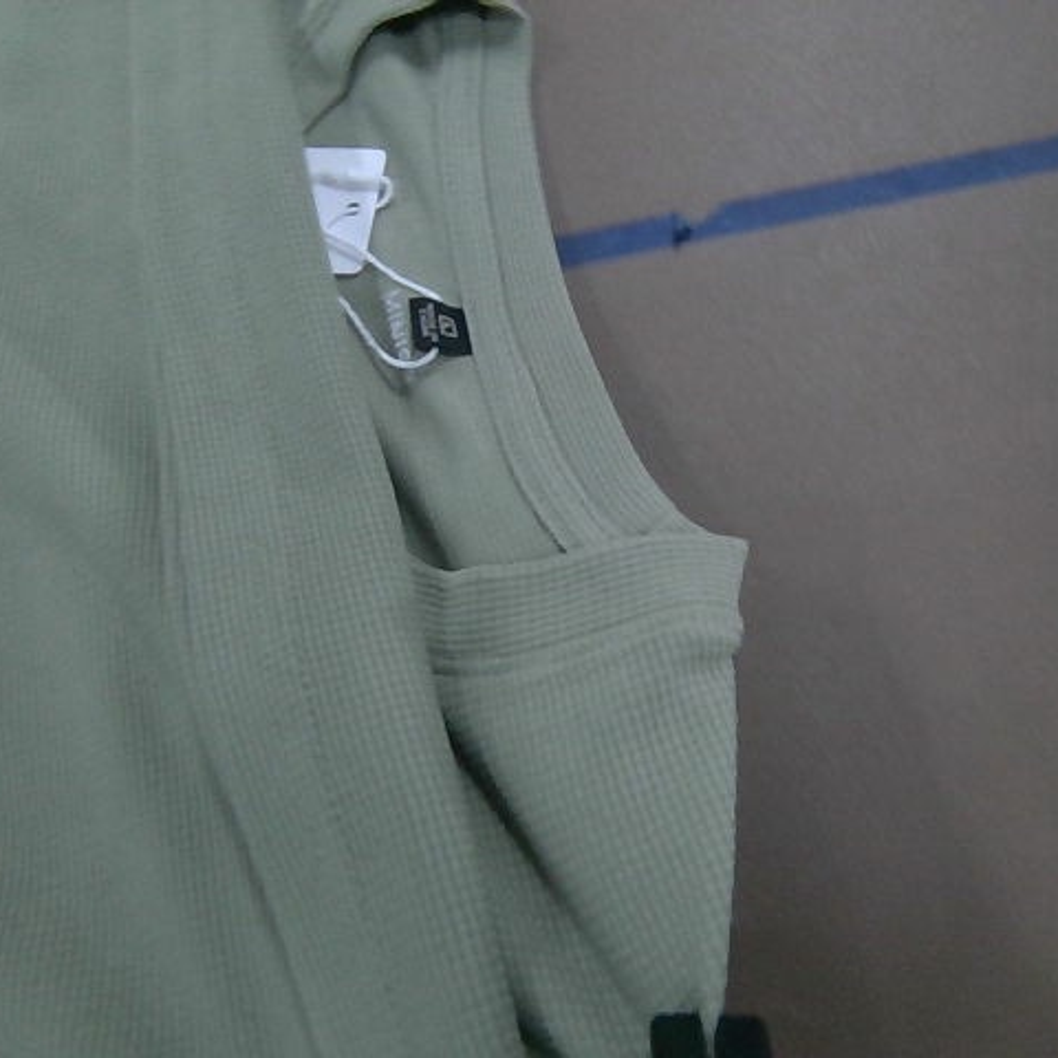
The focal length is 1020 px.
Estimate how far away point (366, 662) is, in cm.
19.6
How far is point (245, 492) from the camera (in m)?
0.22
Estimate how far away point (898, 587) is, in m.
0.22
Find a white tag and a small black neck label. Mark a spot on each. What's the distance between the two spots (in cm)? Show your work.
White tag: at (347, 175), depth ≈ 26.4 cm
Small black neck label: at (439, 325), depth ≈ 24.5 cm
Offset in the image plane ≈ 5.1 cm
Depth offset = 26.4 - 24.5 = 1.9 cm
Straight-line distance = sqrt(offset in the image plane^2 + depth offset^2) = sqrt(5.1^2 + 1.9^2) = 5.4 cm
